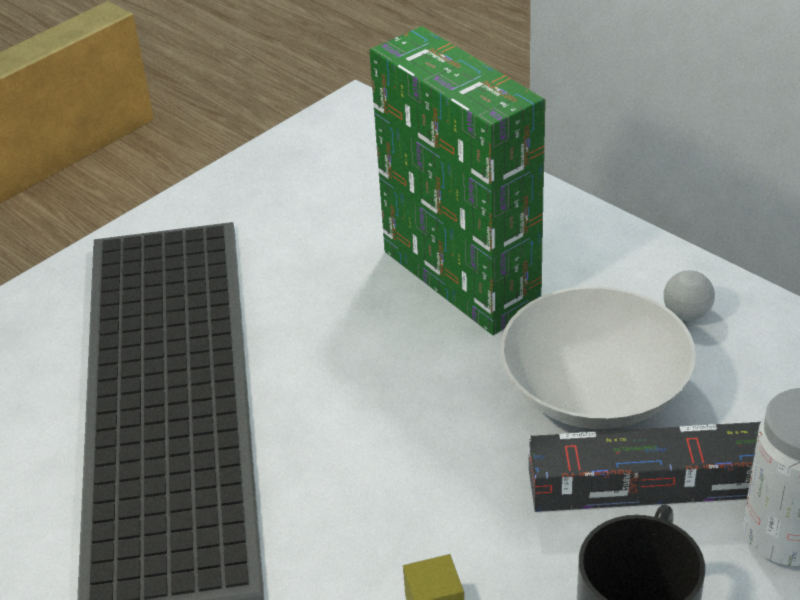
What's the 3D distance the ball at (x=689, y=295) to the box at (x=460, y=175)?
Roughly 0.219 m.

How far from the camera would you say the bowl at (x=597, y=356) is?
Roughly 1.152 m.

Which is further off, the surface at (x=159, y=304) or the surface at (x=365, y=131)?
The surface at (x=365, y=131).

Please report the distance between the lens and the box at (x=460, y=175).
Roughly 1.111 m.

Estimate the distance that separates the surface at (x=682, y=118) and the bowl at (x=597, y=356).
Roughly 0.556 m.

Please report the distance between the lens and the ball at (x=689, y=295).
Roughly 1.157 m.

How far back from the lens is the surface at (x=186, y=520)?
Roughly 1.025 m.

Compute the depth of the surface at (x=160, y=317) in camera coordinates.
Roughly 1.198 m.

